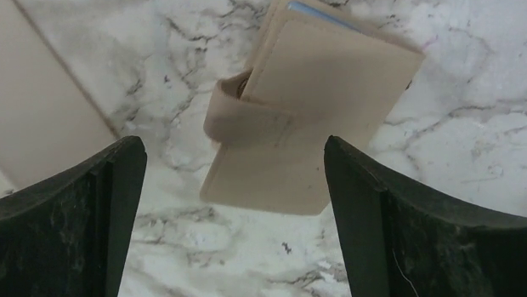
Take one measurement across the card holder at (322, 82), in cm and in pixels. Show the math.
Real span ≈ 11.2 cm
Edges: (231, 205), (355, 19)
Span in pixels = sqrt((355 - 231)^2 + (205 - 19)^2) = 224 px
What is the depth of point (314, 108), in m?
0.164
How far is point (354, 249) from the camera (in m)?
0.109
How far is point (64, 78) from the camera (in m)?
0.235
